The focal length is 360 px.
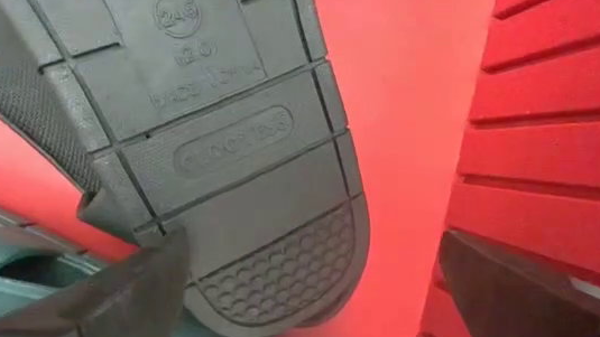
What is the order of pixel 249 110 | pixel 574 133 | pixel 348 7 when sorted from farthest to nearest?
1. pixel 348 7
2. pixel 574 133
3. pixel 249 110

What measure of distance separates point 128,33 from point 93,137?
0.090ft

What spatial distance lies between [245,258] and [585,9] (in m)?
0.17

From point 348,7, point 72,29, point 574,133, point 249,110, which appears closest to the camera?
point 72,29

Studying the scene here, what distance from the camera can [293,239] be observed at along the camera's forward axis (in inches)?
4.73

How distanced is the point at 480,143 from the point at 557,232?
6.5 centimetres

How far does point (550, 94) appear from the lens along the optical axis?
0.17m

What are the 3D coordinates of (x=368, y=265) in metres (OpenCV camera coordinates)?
(0.039, 0.056, 0.207)

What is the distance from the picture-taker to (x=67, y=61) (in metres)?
0.08

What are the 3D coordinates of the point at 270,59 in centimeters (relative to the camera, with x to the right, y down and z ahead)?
(-0.8, -3.1, 10.5)

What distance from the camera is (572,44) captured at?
16.0 centimetres

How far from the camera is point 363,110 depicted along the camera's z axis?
20.0cm

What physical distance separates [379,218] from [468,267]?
0.11 metres

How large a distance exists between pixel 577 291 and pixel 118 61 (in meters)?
0.11

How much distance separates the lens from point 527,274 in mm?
77

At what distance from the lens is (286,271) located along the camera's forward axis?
122 mm

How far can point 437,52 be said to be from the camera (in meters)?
0.21

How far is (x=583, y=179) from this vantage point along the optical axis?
0.467 ft

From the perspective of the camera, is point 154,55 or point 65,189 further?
point 65,189

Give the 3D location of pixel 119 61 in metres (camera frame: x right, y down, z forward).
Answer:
(-0.045, -0.027, 0.089)

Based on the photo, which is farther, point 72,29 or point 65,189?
point 65,189

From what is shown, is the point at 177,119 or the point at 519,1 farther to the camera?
the point at 519,1

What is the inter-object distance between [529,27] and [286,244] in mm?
164
